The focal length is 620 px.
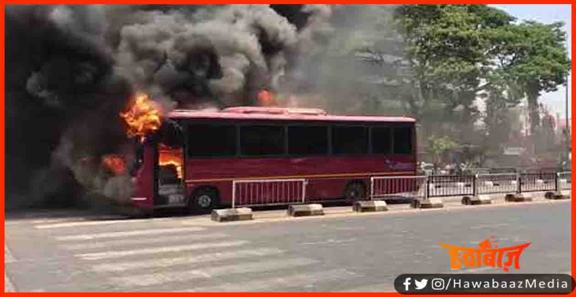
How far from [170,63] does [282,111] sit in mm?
4642

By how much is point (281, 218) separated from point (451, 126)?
70.4 feet

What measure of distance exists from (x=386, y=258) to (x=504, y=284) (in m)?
1.92

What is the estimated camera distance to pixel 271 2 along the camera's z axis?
22234 mm

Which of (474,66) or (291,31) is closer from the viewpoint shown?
(291,31)

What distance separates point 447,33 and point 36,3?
19207mm

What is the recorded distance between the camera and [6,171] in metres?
17.9

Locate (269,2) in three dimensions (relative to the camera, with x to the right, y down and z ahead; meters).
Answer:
(-0.66, -5.23, 22.05)

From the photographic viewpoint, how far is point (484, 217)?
13414mm

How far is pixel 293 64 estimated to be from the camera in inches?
904

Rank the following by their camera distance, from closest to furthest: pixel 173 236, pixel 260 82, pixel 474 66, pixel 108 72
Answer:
pixel 173 236 < pixel 108 72 < pixel 260 82 < pixel 474 66

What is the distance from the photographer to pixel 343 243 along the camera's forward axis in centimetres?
984

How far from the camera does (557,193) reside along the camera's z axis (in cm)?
1814

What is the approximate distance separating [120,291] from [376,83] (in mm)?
23230

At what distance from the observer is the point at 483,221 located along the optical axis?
41.3 feet

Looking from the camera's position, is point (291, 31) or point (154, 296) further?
point (291, 31)

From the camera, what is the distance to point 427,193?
16.8 m

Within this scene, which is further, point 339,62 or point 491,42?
point 491,42

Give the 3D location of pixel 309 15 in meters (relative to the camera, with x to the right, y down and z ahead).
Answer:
(0.80, -5.04, 23.39)

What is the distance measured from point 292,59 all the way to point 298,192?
850 cm

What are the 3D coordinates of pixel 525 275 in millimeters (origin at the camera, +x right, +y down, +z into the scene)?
(2836, 1518, 7395)

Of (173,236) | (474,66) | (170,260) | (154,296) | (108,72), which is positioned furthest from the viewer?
(474,66)

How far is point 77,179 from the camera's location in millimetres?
17797
